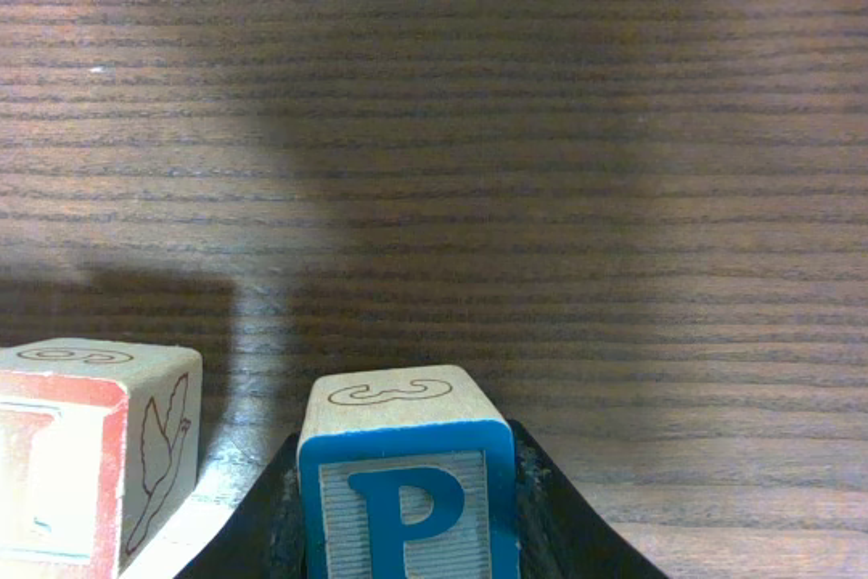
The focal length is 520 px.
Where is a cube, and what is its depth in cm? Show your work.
Location: (407, 467)
Opposite edges: (300, 478), (515, 469)
Size in the image = √((515 − 300)² + (478 − 469)²) = 215 px
Actual size ≈ 3.0 cm
Distance = focal length × actual size / size in the image = 520 × 3.0 / 215 = 7.3 cm
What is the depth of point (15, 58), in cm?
10.0
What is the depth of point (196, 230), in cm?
10.2
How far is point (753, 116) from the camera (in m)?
0.102
